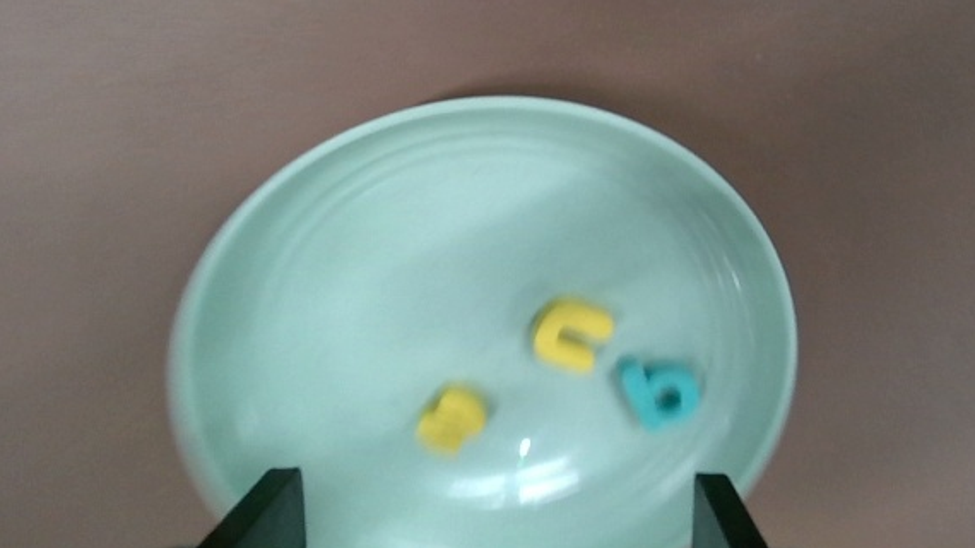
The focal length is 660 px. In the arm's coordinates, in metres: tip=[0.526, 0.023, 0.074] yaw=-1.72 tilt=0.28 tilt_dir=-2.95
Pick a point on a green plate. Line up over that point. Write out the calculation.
Green plate: pixel (486, 346)
Spot straight below the gripper: (494, 341)
Gap right in the picture ~ -0.003 m
Gap up in the picture ~ -0.001 m
Picture right, in the arm's axes = (cos(yaw), sin(yaw)) = (cos(-1.72), sin(-1.72)) = (-0.149, -0.989)
Picture up, in the arm's axes = (-sin(yaw), cos(yaw)) = (0.989, -0.149)
Move = gap right * picture right + gap up * picture up = -0.003 * (-0.149, -0.989) + (-0.001) * (0.989, -0.149) = (-0.001, 0.003) m
New position = tip + move = (0.526, 0.023) + (-0.001, 0.003) = (0.525, 0.026) m
Distance to move = sqrt((-0.001)**2 + 0.003**2) = 0.003 m
Lined up already (within 0.02 m)? 0.003 < 0.02, so yes
